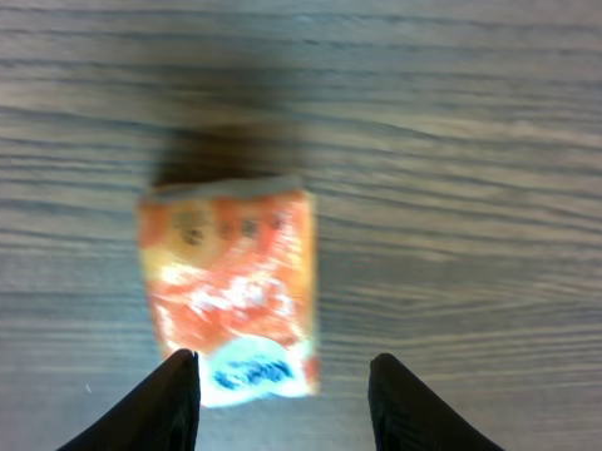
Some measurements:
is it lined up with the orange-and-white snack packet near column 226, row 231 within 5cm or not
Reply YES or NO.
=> YES
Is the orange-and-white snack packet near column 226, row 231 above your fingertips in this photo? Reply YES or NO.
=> YES
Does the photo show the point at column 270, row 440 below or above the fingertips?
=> below
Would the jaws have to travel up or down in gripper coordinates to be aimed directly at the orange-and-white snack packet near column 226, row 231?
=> up
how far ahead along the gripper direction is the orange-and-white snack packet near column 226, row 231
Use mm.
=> 34mm
